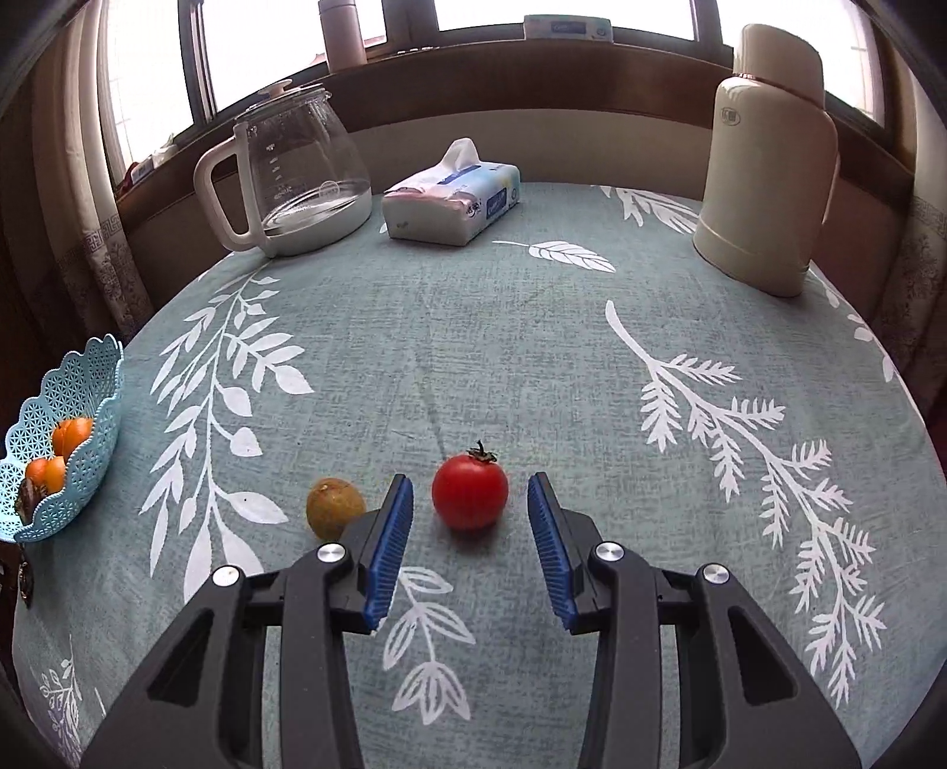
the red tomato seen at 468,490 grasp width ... 2.9cm
